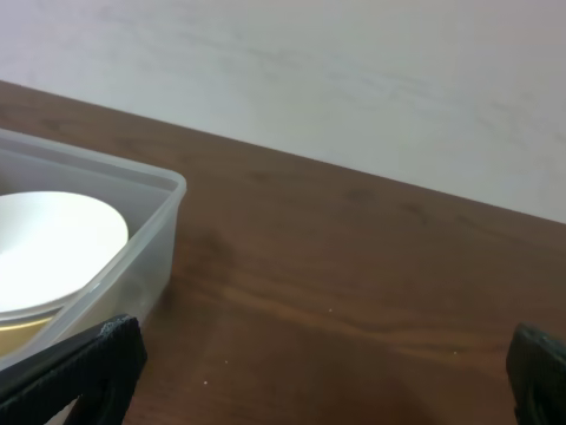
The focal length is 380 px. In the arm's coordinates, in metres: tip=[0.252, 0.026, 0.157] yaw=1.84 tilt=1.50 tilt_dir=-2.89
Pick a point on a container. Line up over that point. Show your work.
Container: at (20, 163)
Spot straight below the gripper: below the picture
Error right in the picture ≈ -0.228 m
Error up in the picture ≈ 0.211 m
Picture right, in the arm's axes = (cos(yaw), sin(yaw)) = (cos(1.84), sin(1.84)) = (-0.266, 0.964)
Picture up, in the arm's axes = (-sin(yaw), cos(yaw)) = (-0.964, -0.266)
Move = error right · picture right + error up · picture up = -0.228 · (-0.266, 0.964) + 0.211 · (-0.964, -0.266) = (-0.143, -0.276) m
Target = tip + move = (0.252, 0.026) + (-0.143, -0.276) = (0.109, -0.250) m
Length of the move = √((-0.143)² + (-0.276)²) = 0.311 m
Already lined up (within 0.02 m)? 0.311 ≥ 0.02, so no
